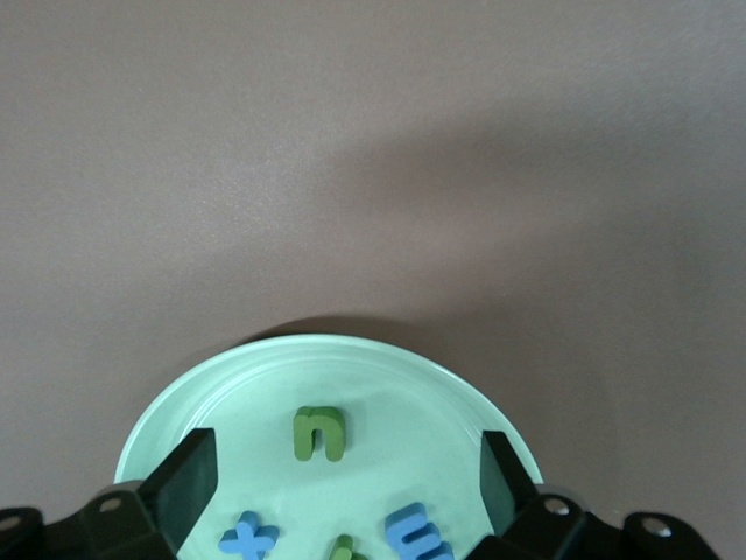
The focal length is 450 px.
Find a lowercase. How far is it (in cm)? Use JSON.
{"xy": [317, 415], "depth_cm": 20.5}
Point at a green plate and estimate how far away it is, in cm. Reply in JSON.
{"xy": [408, 386], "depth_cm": 20.7}
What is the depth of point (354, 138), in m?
0.19
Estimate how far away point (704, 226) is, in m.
0.19
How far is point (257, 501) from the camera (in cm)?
22.7
